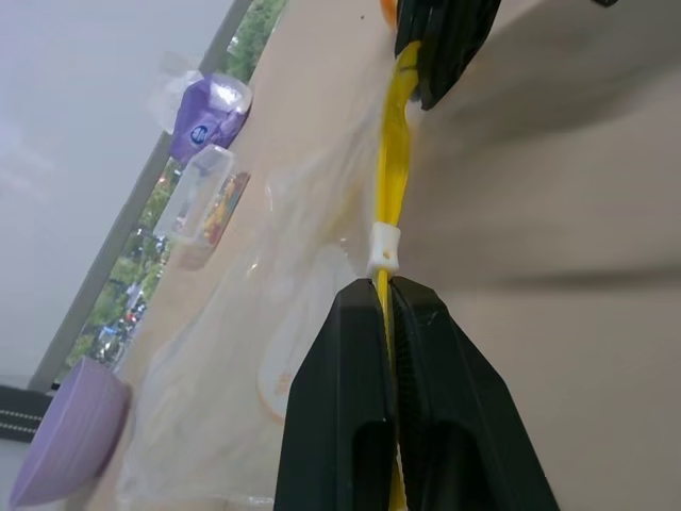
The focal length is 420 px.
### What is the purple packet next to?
The purple packet is next to a clear plastic container with colourful things in it.

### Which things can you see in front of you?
Purple bowl, clear plastic bag, clear container, purple packet, yellow strip with a white piece, black gripper jaws

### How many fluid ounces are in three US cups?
Three US cups hold 24 US fluid ounces.

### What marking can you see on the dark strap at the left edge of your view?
Light dashed lines

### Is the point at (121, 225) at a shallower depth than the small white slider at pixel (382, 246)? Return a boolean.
False

